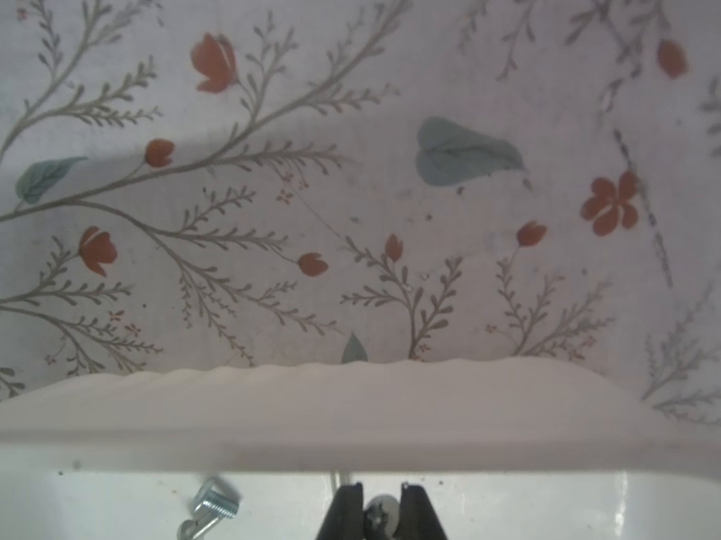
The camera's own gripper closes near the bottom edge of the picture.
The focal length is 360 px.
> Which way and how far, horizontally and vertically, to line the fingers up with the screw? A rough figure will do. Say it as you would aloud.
zero millimetres to the left, three millimetres down
